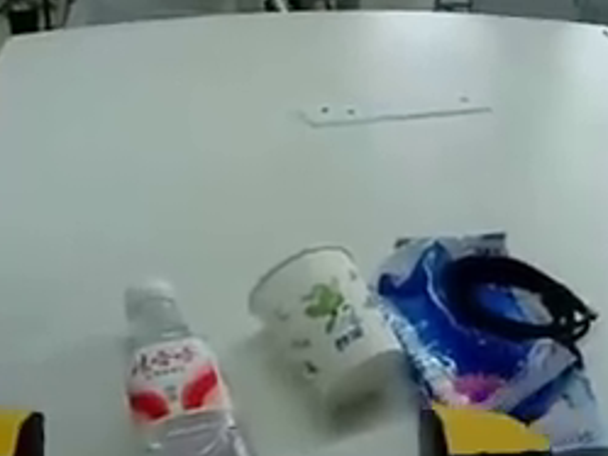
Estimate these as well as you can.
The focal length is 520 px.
Suppose a coordinate system puts the paper cup at a higher x than the blue packet at (465, 366). Toward which image side, right or left, does x increase?
=> left
If this image were split down the middle into two tiles, which tile would lack the blue packet at (465, 366), left or right?
=> left
